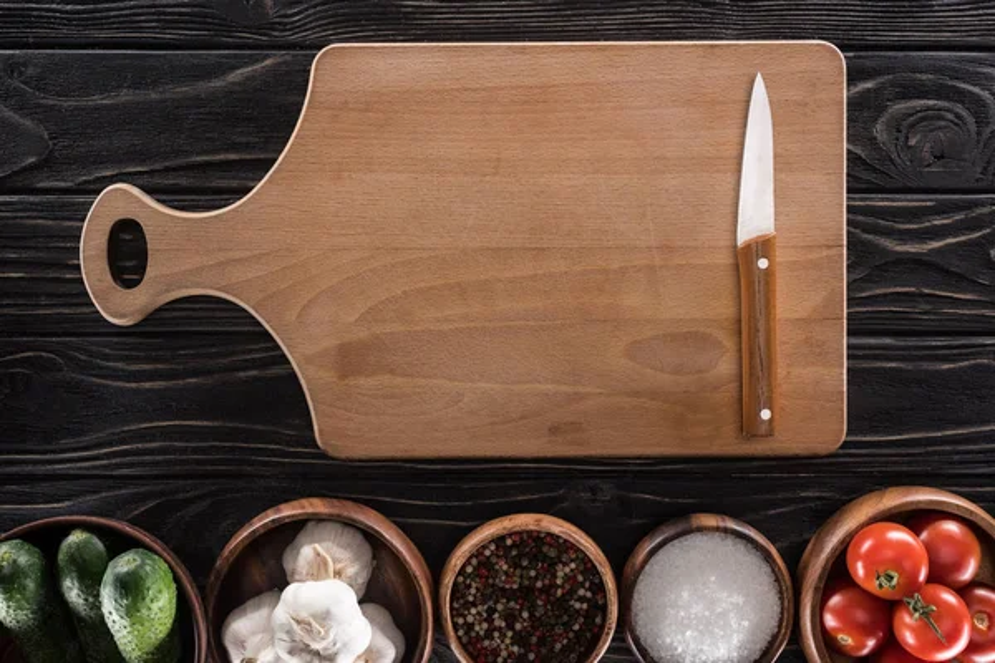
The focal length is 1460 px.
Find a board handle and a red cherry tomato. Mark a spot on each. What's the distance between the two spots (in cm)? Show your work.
Board handle: at (100, 256), depth ~ 78.6 cm
Red cherry tomato: at (888, 561), depth ~ 74.4 cm
Gap across the image ~ 44.0 cm
Depth gap = 78.6 - 74.4 = 4.2 cm
Straight-line distance = sqrt(gap across the image**2 + depth gap**2) = sqrt(44.0**2 + 4.2**2) = 44.2 cm
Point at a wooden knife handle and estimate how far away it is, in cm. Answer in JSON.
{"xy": [758, 335], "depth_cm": 76.7}
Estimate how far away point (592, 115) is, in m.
0.769
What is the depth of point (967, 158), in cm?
80.1
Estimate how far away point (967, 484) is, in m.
0.813
